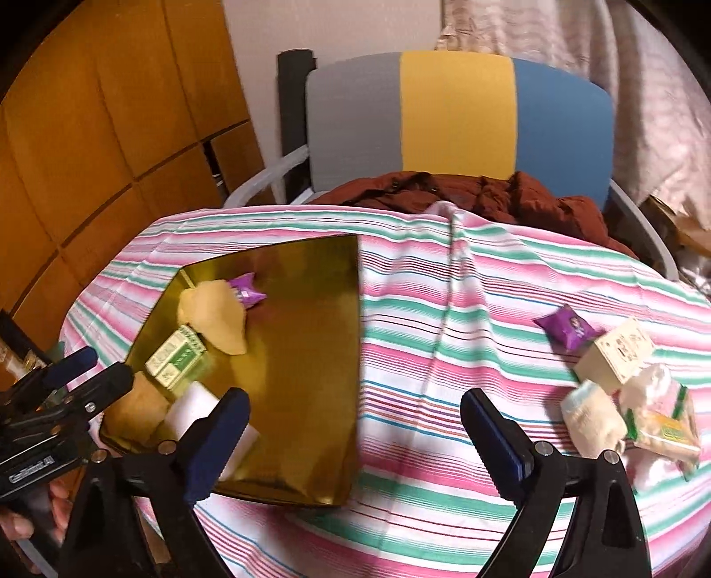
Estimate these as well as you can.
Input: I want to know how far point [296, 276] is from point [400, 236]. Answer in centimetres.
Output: The distance is about 16.0 centimetres.
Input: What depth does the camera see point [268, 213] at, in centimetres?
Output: Estimated at 50.8 centimetres.
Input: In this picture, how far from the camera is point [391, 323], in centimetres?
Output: About 27.6 centimetres from the camera.
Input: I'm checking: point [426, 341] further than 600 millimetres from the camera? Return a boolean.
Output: False
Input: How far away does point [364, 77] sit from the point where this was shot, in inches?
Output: Looks like 26.6 inches.
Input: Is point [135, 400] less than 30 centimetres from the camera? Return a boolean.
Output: True
